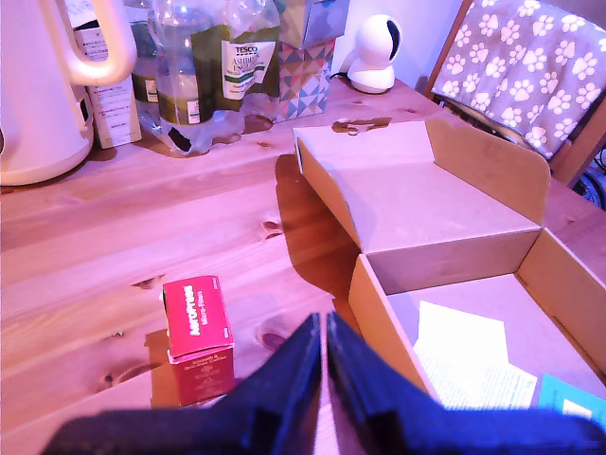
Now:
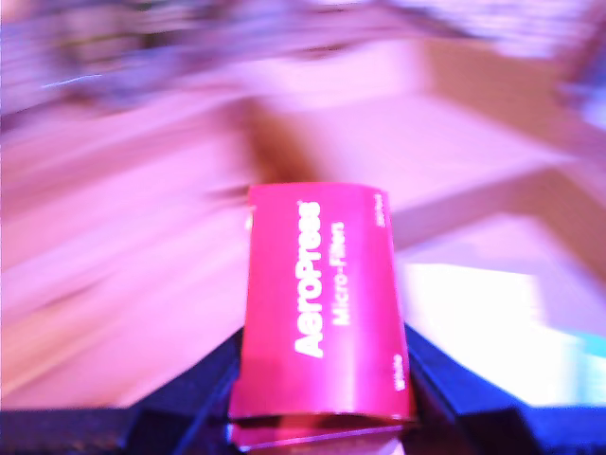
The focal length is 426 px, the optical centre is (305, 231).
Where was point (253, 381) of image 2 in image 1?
moved
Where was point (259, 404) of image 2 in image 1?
moved
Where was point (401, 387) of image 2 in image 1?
moved
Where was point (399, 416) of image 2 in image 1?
moved
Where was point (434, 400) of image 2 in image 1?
on the gripper
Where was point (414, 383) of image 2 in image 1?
on the gripper
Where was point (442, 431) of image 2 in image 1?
on the gripper
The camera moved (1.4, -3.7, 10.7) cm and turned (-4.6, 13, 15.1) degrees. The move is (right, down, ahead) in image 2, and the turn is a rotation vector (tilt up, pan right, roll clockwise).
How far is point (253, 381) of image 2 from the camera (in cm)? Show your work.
Same point in image 1: it moved, so can't triangulate
Estimated depth ≈ 8.8 cm
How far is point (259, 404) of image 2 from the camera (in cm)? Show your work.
Same point in image 1: it moved, so can't triangulate
Estimated depth ≈ 8.5 cm
